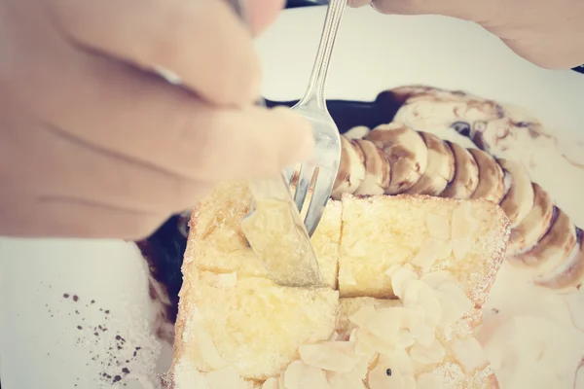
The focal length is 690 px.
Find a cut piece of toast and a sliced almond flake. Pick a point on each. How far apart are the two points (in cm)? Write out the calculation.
Cut piece of toast: pixel (419, 241), depth ≈ 23.4 cm
Sliced almond flake: pixel (330, 356), depth ≈ 21.4 cm
Difference in the image plane ≈ 4.6 cm
Depth difference = 23.4 - 21.4 = 2.0 cm
Total distance = √(difference in the image plane² + depth difference²) = √(4.6² + 2.0²) = 5.0 cm
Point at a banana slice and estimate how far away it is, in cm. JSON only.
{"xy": [401, 155], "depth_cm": 25.2}
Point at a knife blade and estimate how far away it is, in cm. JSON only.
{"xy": [280, 235], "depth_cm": 20.4}
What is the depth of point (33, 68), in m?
0.135
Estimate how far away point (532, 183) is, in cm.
26.4
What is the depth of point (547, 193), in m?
0.263
